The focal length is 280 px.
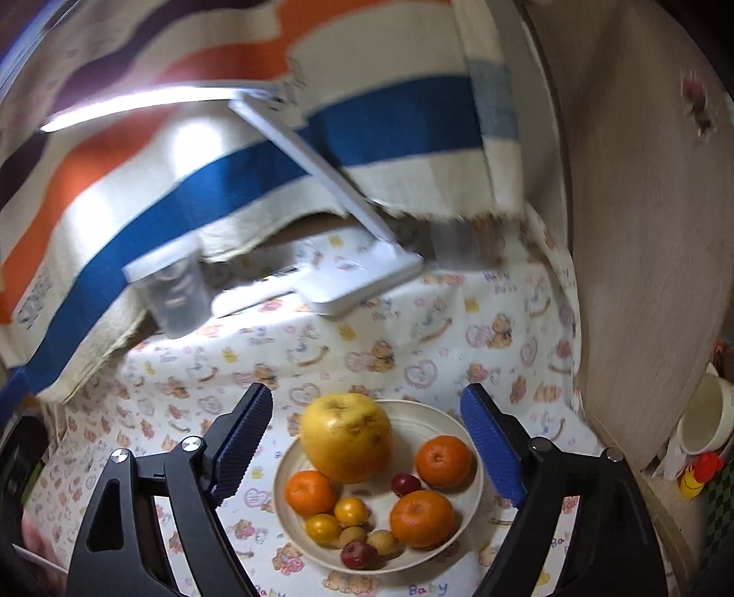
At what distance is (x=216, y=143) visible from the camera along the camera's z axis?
0.23 m

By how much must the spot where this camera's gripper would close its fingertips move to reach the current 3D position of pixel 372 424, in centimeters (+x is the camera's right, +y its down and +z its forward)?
(0.4, 6.0, 9.5)

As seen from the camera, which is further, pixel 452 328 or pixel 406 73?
pixel 452 328

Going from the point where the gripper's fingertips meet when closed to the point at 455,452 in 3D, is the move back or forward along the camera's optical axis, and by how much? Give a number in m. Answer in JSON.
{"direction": "forward", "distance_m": 0.080}

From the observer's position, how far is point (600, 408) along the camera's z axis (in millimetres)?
226

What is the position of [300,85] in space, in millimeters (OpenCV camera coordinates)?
(-62, -207, 195)

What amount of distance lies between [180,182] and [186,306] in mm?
146

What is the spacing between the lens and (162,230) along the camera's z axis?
0.29 meters

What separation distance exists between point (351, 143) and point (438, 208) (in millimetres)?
92

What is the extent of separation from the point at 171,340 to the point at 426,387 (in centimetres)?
31.1

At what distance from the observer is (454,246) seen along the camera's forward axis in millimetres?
286

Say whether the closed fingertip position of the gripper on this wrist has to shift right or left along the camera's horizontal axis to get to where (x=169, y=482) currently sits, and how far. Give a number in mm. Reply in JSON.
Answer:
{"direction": "left", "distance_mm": 53}

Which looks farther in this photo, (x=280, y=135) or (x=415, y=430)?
(x=415, y=430)

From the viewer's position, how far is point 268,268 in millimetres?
362

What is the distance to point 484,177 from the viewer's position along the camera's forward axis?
0.19 m

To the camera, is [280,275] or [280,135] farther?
[280,275]

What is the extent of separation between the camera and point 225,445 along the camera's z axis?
7.4cm

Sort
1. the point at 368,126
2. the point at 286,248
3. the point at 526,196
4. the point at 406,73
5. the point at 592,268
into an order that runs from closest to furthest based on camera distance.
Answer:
the point at 406,73 → the point at 368,126 → the point at 592,268 → the point at 526,196 → the point at 286,248

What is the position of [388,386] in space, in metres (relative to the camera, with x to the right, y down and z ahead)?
(0.024, 0.085, 0.305)

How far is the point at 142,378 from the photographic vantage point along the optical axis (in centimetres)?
28.3

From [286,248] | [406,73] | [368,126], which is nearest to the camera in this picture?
[406,73]

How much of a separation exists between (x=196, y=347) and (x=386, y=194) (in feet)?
0.85

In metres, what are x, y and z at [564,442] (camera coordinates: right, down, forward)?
(0.218, 0.147, 0.228)

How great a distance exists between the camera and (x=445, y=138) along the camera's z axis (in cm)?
17.4

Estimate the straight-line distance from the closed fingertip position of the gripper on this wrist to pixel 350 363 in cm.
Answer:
16.7

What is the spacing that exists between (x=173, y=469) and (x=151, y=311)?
312 mm

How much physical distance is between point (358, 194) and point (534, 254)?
8.64 inches
